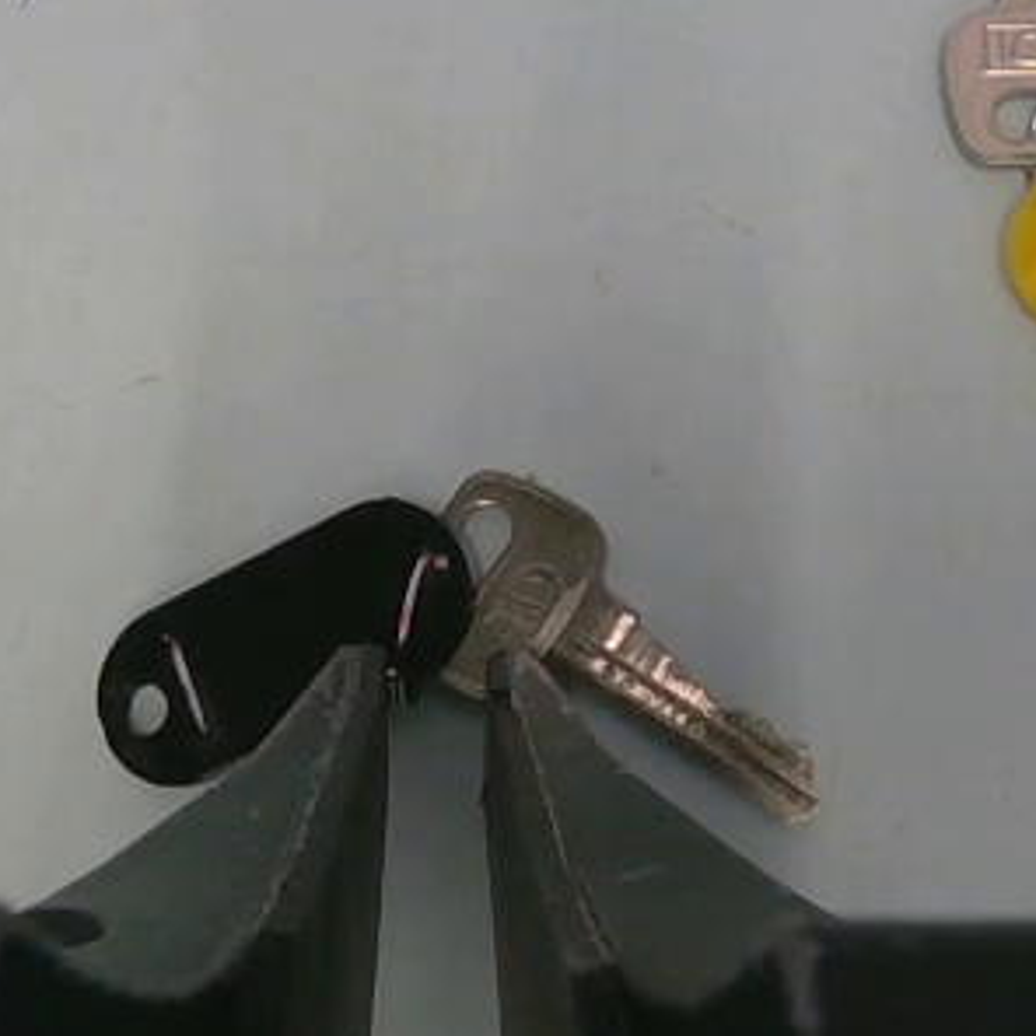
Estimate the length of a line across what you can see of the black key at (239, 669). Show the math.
Actual size ~ 4.9 cm
Endpoints: (105, 737), (465, 557)
Apparent size = sqrt((465 - 105)**2 + (737 - 557)**2) = 402 px
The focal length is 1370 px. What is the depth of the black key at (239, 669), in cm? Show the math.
Depth = focal length * actual size / apparent size = 1370 * 4.9 / 402 = 16.7 cm
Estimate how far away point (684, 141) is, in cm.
16.6
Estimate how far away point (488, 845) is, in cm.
14.6
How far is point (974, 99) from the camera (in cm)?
15.8
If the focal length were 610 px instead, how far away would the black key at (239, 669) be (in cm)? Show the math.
Depth = focal length * actual size / apparent size = 610 * 4.9 / 402 = 7.4 cm
